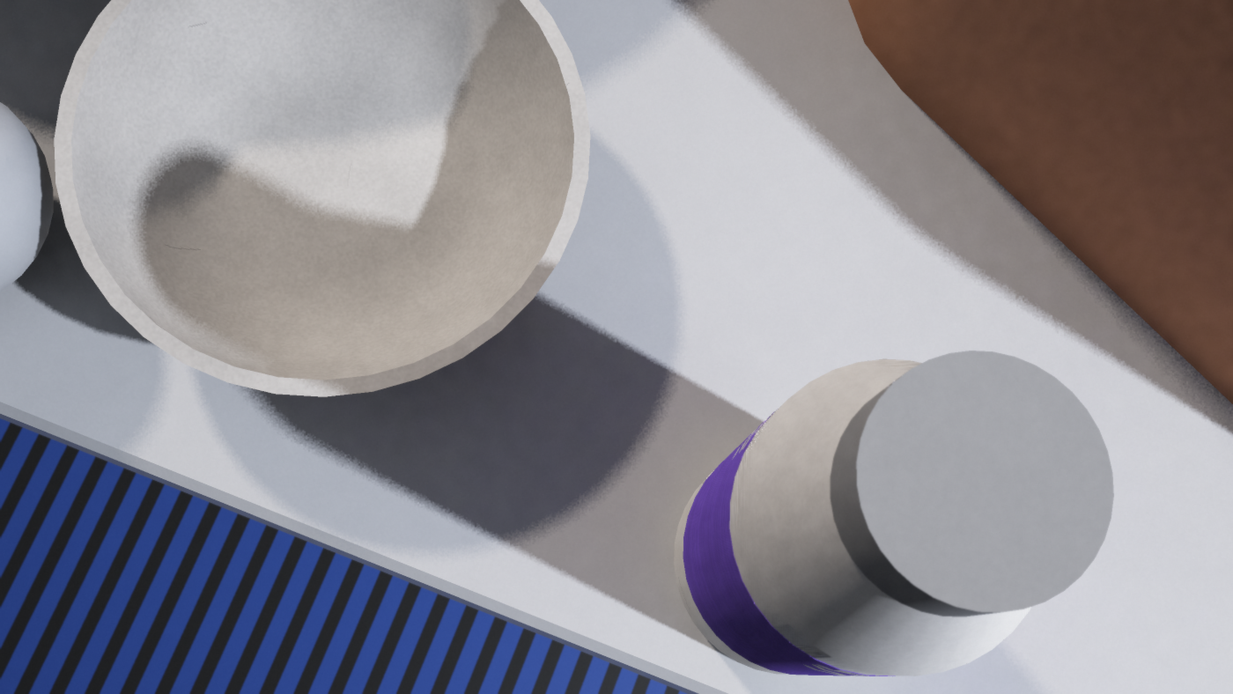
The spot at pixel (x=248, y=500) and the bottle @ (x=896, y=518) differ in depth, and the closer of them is the bottle @ (x=896, y=518).
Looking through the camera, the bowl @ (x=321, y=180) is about 271 millimeters away.
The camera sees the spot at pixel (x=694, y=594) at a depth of 243 millimeters.
